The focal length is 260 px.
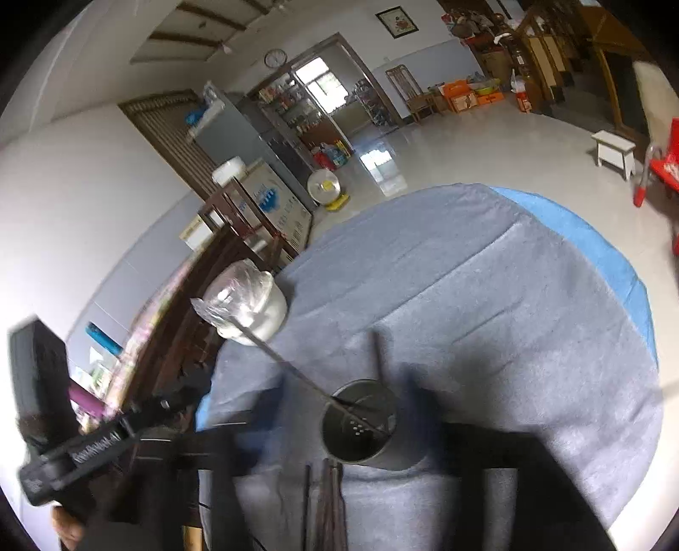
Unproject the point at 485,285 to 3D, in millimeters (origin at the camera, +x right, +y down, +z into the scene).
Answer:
(194, -18, 318)

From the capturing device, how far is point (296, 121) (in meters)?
3.527

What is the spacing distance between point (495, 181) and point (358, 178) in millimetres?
1798

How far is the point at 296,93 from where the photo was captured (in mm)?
3218

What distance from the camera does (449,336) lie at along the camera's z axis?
0.309 metres

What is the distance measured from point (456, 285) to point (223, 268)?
0.740 metres

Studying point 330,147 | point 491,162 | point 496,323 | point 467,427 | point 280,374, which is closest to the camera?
point 467,427

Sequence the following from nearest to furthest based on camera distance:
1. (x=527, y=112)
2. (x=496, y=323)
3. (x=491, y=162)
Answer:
1. (x=496, y=323)
2. (x=491, y=162)
3. (x=527, y=112)

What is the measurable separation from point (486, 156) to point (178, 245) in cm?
258.1

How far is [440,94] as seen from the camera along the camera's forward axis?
9.322 feet

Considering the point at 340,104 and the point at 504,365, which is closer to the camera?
the point at 504,365

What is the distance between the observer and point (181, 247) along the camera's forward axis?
1.747 m

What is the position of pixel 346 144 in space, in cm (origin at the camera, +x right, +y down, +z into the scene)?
(4.4, -257.0, 380.1)

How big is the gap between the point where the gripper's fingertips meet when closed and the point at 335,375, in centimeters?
26.1

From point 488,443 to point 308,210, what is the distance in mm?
2746

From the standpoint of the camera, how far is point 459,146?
6.694 ft

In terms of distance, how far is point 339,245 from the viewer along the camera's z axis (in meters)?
0.633

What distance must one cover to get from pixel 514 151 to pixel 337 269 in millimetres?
2006

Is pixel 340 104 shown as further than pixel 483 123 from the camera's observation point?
Yes

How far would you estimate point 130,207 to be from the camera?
137.5cm

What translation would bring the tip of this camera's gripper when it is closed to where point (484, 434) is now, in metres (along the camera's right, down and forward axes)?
(0.140, 0.099, 0.078)

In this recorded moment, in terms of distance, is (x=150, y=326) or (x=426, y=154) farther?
(x=426, y=154)

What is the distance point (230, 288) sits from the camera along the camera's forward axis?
1.543 feet

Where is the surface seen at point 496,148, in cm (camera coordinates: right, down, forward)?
(130.5, -129.0, 166.9)

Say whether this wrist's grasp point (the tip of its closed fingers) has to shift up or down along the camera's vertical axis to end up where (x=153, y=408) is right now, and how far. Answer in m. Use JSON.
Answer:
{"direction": "down", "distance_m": 0.031}

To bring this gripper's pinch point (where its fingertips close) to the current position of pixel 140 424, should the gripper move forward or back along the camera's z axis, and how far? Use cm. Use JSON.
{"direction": "back", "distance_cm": 2.7}

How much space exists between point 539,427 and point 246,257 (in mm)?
997
